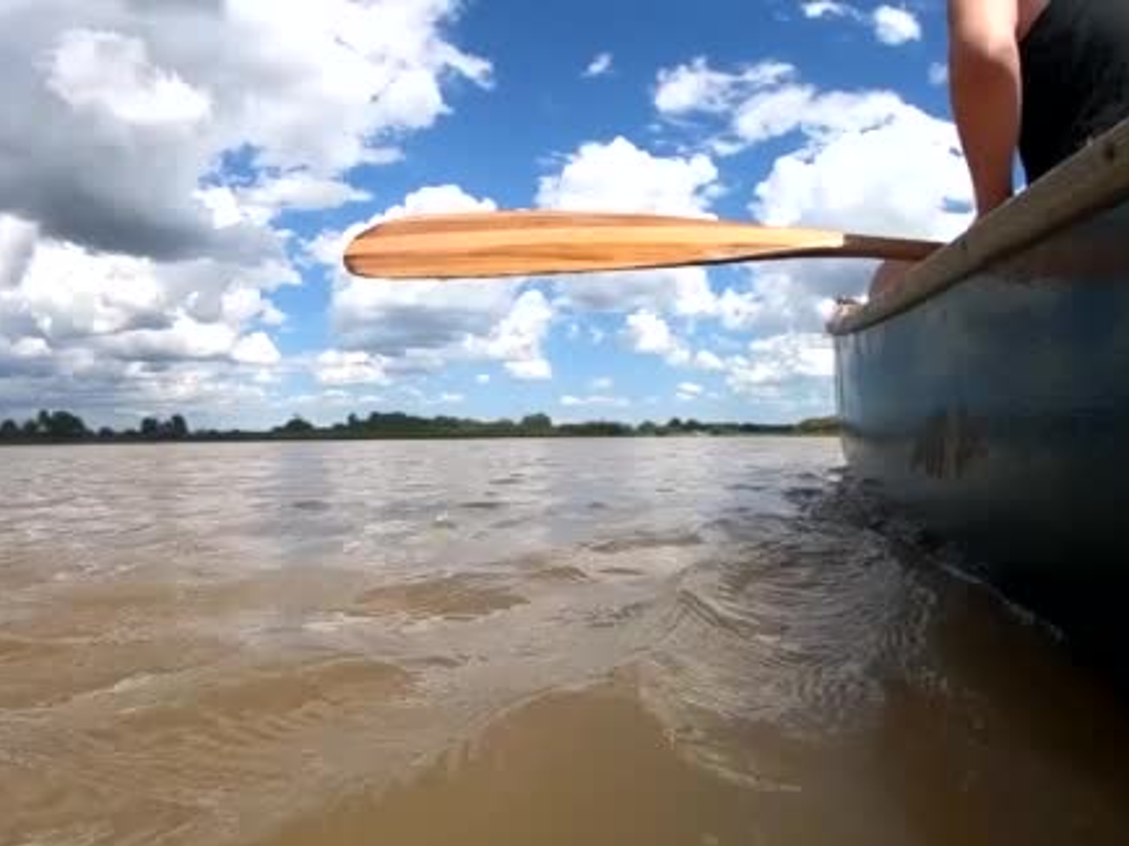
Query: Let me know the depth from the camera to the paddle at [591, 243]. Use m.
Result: 1.221 metres.
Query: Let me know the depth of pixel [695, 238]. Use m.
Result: 1.204 metres.
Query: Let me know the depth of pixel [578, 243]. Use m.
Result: 1.224 metres.
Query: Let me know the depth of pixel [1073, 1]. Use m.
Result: 0.917 metres.
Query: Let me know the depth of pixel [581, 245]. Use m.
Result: 1.220 metres.
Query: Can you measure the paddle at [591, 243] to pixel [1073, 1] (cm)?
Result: 55.4 centimetres.
